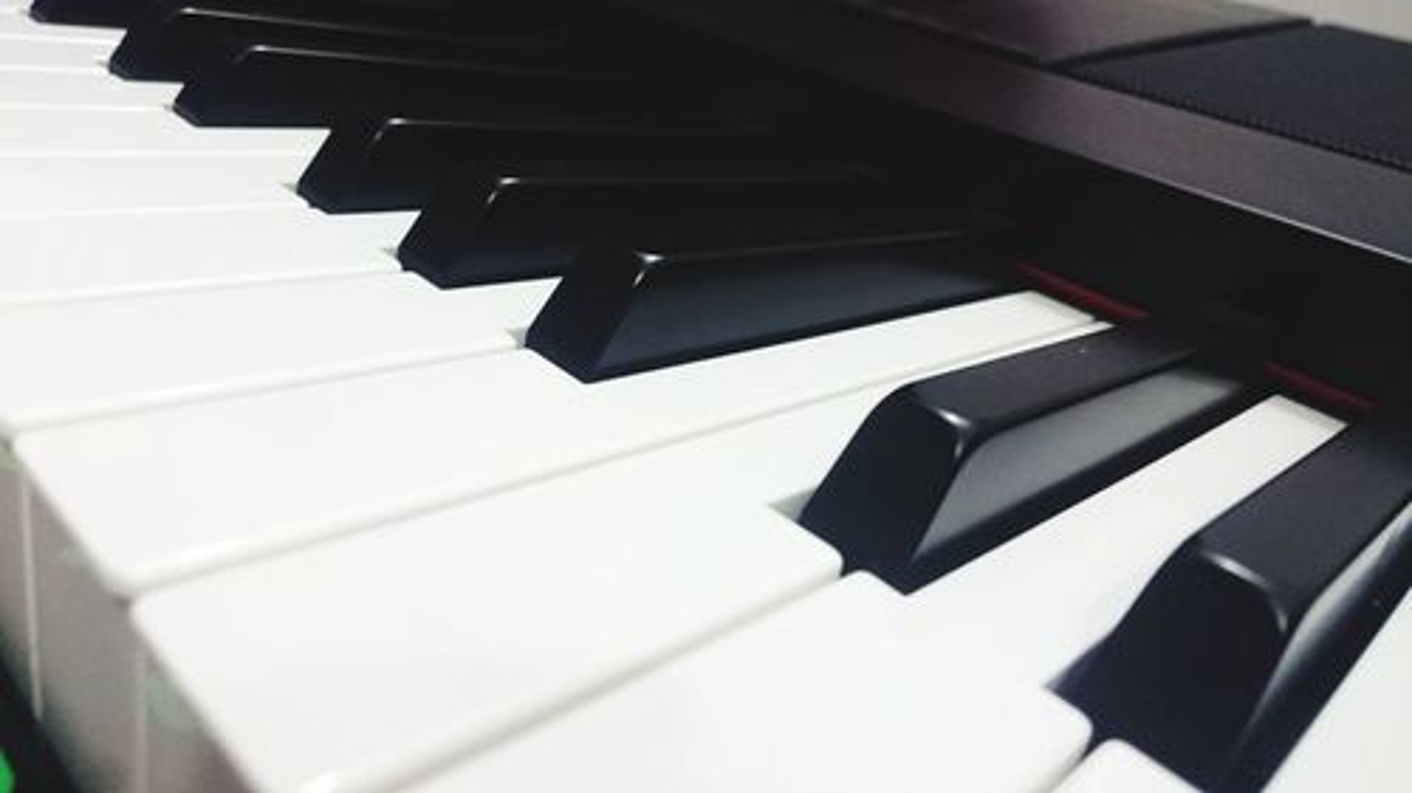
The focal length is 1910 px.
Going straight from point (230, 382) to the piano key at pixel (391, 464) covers 0.019m.
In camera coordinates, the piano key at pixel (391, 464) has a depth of 0.168m.
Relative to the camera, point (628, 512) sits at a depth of 0.169m.
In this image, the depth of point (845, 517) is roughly 0.173m.
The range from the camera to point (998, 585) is 0.170m.
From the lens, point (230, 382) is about 0.176m away.
